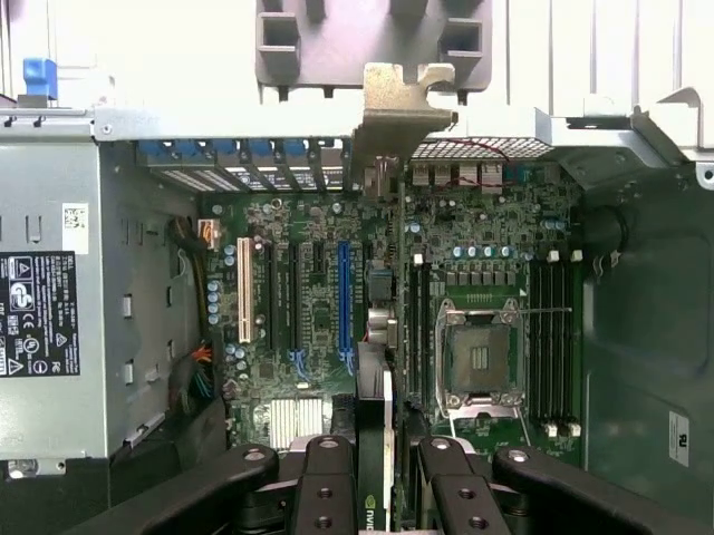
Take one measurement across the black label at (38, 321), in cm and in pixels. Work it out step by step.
Actual span ≈ 6.3 cm
Edge pixels: (37, 252), (40, 376)
Apparent span = √((40 − 37)² + (376 − 252)²) = 124 px
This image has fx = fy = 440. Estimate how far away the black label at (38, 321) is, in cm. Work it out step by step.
Depth = focal length × actual span ÷ apparent span = 440 × 6.3 ÷ 124 = 22.4 cm
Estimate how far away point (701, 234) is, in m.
0.243
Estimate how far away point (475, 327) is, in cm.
37.4
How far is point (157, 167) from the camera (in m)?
0.264
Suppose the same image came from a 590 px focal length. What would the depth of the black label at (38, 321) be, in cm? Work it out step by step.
Depth = focal length × actual span ÷ apparent span = 590 × 6.3 ÷ 124 = 30.0 cm
